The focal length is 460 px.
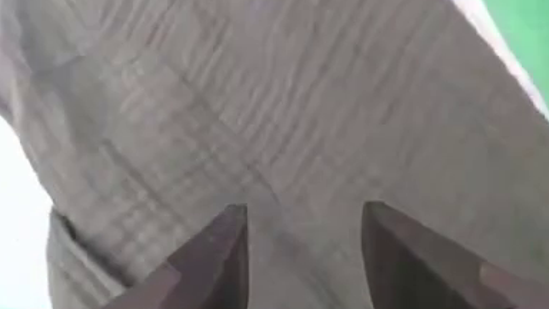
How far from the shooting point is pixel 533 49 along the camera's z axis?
21.2 centimetres

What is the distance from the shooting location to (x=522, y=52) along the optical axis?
8.40 inches

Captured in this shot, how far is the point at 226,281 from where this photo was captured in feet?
0.240

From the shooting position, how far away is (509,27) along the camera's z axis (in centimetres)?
21.3

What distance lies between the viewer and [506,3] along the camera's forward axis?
0.698ft

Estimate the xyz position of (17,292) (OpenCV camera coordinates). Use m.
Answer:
(-0.150, 0.081, 0.264)

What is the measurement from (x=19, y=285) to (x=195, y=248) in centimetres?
23.6

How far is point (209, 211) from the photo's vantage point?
0.739ft

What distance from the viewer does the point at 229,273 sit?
2.93 inches

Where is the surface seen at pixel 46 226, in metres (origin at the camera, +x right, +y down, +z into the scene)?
(-0.129, 0.041, 0.258)

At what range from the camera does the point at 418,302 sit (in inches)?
3.03

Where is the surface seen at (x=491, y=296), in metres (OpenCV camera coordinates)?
(0.029, 0.019, 0.064)

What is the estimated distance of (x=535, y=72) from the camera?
21.3 centimetres
